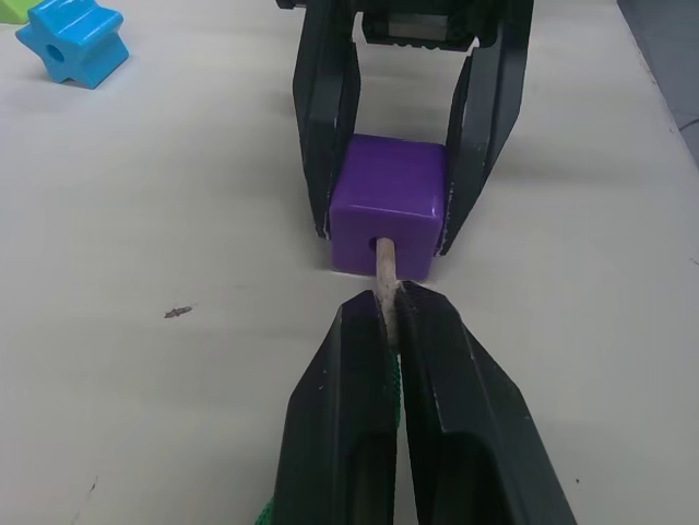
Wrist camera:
> What's the camera depth reading for the purple block at (x=391, y=216), in cm? Digits only.
10.9
> Any idea how far the purple block at (x=391, y=216) is from the spot at pixel (x=156, y=345), in cm? Digits only.
7.2
> Depth estimate for the spot at pixel (x=671, y=159), please. Report lengths in cm. Digits only.
15.9
> Please tell me the depth of the spot at pixel (x=416, y=494) as seen from the camera. Report lengths in cm. Digits only.
7.3
> Which is nearer in depth, the spot at pixel (x=74, y=66) or the spot at pixel (x=438, y=34)?
spot at pixel (x=438, y=34)
> What's the camera depth reading for the spot at pixel (x=537, y=313), in cm? Digits only.
12.1
